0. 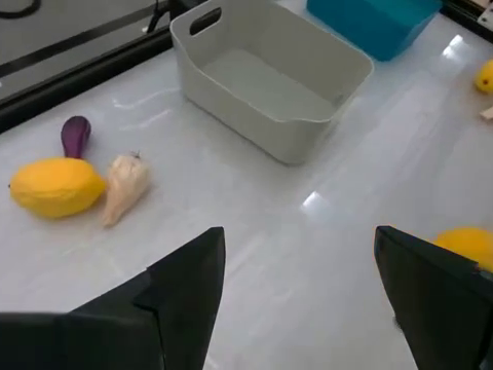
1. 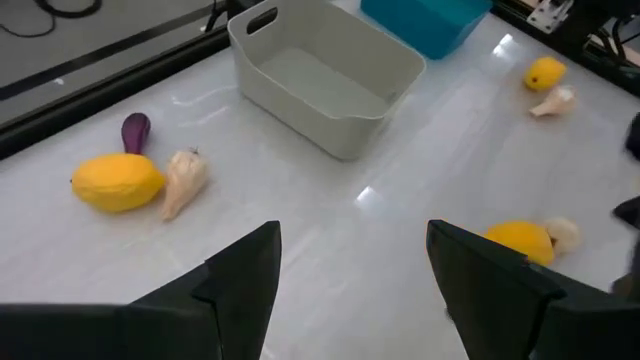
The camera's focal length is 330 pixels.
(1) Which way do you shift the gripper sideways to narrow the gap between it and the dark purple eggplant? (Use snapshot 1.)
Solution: left
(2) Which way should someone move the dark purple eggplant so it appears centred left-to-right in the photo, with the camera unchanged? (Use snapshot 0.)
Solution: right
